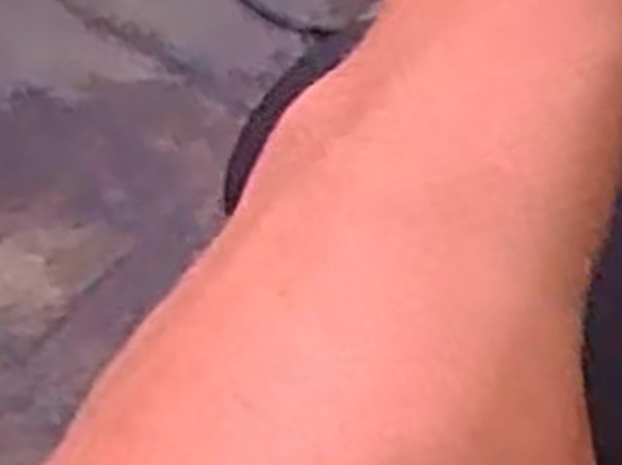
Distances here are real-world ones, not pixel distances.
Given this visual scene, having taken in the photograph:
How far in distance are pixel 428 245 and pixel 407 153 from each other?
1.4 centimetres

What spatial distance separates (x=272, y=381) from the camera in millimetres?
174

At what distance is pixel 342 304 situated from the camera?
0.585ft

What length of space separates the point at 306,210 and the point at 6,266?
0.539m

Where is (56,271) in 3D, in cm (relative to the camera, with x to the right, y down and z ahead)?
(-12.9, 2.0, 70.8)

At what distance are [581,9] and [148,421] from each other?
7.9 cm

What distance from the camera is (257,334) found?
18.1cm

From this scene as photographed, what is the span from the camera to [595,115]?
0.188 metres

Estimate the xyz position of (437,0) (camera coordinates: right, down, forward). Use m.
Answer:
(0.018, -0.033, 0.205)

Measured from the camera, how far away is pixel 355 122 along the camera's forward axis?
195 millimetres

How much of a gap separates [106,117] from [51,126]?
3.1 centimetres

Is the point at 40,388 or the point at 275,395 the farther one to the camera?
the point at 40,388

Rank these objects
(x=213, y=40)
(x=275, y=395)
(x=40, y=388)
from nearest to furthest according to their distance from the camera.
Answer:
(x=275, y=395), (x=40, y=388), (x=213, y=40)

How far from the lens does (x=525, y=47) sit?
0.623 feet

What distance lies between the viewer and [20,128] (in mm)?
756

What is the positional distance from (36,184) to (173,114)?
0.284ft

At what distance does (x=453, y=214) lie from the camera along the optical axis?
181 mm

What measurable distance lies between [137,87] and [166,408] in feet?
1.990

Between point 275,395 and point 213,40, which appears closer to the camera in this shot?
point 275,395

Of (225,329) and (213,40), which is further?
(213,40)

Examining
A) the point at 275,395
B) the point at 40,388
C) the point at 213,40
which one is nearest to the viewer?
the point at 275,395

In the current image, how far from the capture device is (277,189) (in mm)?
200

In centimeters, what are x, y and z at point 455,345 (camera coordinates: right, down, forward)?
(1.8, 1.4, 17.5)
